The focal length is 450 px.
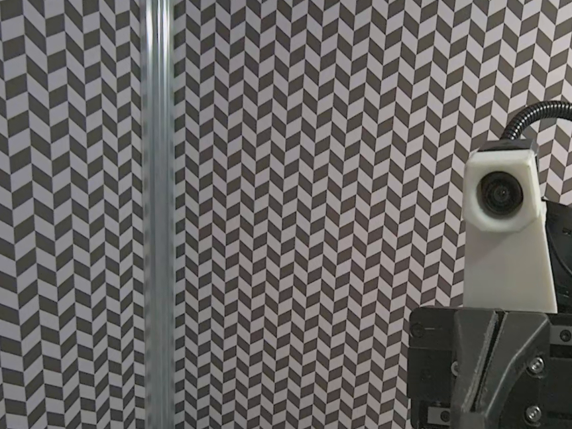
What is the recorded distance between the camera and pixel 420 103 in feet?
2.30

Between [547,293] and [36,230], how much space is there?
704 millimetres

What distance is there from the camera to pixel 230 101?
848mm

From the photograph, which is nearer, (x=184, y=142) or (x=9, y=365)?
(x=9, y=365)

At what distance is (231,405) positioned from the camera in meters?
0.89

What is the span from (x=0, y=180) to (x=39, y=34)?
0.575ft

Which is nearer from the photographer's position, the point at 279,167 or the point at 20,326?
the point at 20,326

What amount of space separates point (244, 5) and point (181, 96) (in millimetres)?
173

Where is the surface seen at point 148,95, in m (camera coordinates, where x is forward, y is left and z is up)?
(0.881, 0.192, 0.165)

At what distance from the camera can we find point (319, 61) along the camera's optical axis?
77.3 cm

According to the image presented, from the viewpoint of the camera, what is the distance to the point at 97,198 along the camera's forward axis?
0.82 m

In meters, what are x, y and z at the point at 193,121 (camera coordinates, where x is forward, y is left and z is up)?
(0.881, 0.132, 0.133)

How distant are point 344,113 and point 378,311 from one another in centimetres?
30.6

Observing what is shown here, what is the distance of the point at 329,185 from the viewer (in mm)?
778

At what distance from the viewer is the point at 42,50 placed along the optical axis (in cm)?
74.7

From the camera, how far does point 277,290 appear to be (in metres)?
0.83

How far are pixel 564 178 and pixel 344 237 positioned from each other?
0.37m

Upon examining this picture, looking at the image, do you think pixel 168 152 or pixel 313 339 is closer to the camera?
pixel 313 339

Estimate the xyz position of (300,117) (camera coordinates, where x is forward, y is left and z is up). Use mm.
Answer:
(794, -34, 142)

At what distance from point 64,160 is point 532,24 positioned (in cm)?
67.6

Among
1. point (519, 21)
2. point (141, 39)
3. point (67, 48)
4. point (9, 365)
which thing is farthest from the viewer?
point (141, 39)

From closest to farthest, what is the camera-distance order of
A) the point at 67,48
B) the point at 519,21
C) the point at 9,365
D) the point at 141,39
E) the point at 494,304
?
1. the point at 494,304
2. the point at 519,21
3. the point at 9,365
4. the point at 67,48
5. the point at 141,39

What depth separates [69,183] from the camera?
2.569 ft
